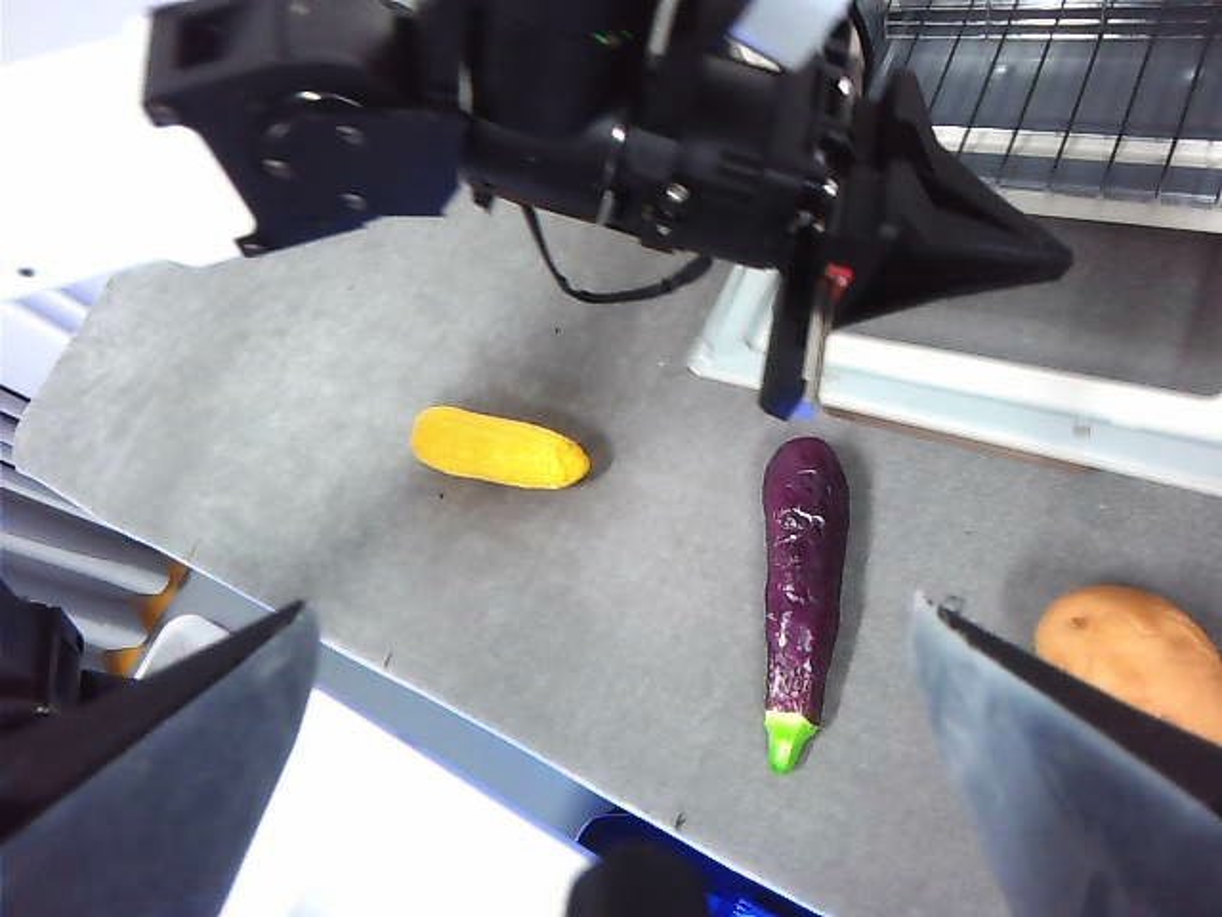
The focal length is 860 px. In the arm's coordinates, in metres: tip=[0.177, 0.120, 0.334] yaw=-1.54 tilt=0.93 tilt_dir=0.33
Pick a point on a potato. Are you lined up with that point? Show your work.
Potato: pixel (1121, 639)
Where the gripper would land if lowered vertically: (878, 833)
Error right in the picture ≈ 0.109 m
Error up in the picture ≈ 0.062 m
Picture right, in the arm's axes = (cos(yaw), sin(yaw)) = (cos(-1.54), sin(-1.54)) = (0.031, -1.000)
Picture up, in the arm's axes = (-sin(yaw), cos(yaw)) = (1.000, 0.031)
Move = error right × picture right + error up × picture up = 0.109 × (0.031, -1.000) + 0.062 × (1.000, 0.031) = (0.065, -0.107) m
Target = tip + move = (0.177, 0.120) + (0.065, -0.107) = (0.242, 0.013) m
Distance to move = √(0.065² + (-0.107)²) = 0.125 m
Lined up (within 0.02 m)? 0.125 ≥ 0.02, so no
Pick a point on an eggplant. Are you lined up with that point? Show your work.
Eggplant: pixel (804, 478)
Where the gripper would land if lowered vertically: (878, 833)
Error right in the picture ≈ -0.010 m
Error up in the picture ≈ 0.163 m
Picture right, in the arm's axes = (cos(yaw), sin(yaw)) = (cos(-1.54), sin(-1.54)) = (0.031, -1.000)
Picture up, in the arm's axes = (-sin(yaw), cos(yaw)) = (1.000, 0.031)
Move = error right × picture right + error up × picture up = -0.010 × (0.031, -1.000) + 0.163 × (1.000, 0.031) = (0.163, 0.015) m
Target = tip + move = (0.177, 0.120) + (0.163, 0.015) = (0.340, 0.135) m
Distance to move = √(0.163² + 0.015²) = 0.164 m
Lined up (within 0.02 m)? 0.164 ≥ 0.02, so no
